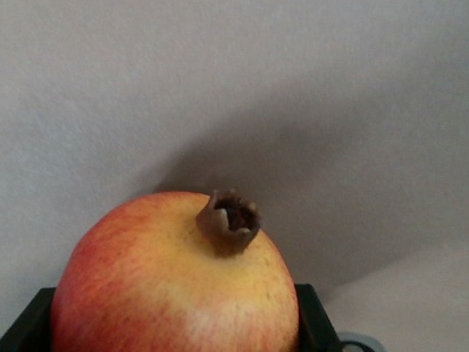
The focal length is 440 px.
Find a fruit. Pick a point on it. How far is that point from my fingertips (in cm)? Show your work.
Where the fingertips would meet: at (177, 298), depth ≈ 16.4 cm
Fruit: at (176, 317), depth ≈ 10.6 cm
Ahead = object depth - fingertip depth = 10.6 - 16.4 = -5.8 cm
Right of the fingertips ≈ 0.4 cm
Down from the fingertips ≈ -1.6 cm
Total distance = √(ahead² + right² + down²) = √((-5.8)² + 0.4² + (-1.6)²) = 6.0 cm
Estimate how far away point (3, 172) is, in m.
0.175
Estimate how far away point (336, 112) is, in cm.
15.2
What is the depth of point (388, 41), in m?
0.144
